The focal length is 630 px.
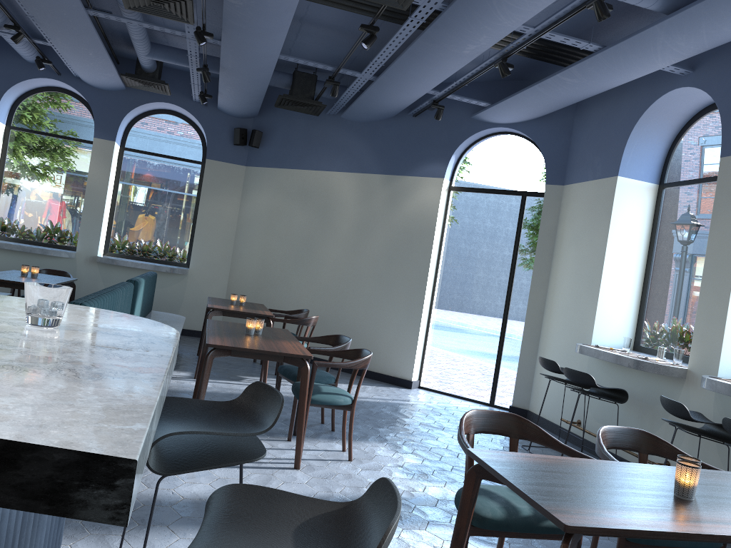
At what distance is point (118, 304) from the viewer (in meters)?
4.73

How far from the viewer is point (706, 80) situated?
525 centimetres

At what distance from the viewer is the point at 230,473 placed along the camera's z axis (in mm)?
3921

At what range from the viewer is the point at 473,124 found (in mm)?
7793

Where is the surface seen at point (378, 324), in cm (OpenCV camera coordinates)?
(17, 66, 826)

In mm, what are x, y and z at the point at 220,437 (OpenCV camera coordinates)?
(-443, 502, 1941)

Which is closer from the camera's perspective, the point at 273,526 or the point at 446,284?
the point at 273,526

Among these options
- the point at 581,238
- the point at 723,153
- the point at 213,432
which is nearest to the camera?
the point at 213,432

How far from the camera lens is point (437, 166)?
801 cm

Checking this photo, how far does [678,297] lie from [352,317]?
13.3 feet

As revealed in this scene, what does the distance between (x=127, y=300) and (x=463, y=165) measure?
4.55m

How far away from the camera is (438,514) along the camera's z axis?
3.77 metres

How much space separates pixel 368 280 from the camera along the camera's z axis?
8391 millimetres

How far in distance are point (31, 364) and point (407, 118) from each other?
7552 mm

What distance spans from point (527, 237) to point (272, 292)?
374 cm

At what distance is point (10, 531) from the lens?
1.15 metres

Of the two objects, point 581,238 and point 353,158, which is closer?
point 581,238

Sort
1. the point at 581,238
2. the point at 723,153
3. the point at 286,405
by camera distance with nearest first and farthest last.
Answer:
the point at 723,153
the point at 286,405
the point at 581,238

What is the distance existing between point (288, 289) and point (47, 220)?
3.82 m

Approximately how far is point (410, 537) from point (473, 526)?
0.90m

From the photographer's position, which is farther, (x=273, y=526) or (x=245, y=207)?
(x=245, y=207)

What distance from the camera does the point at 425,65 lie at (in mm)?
5989

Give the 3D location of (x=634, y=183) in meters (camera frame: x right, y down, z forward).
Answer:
(2.66, -0.90, 6.27)
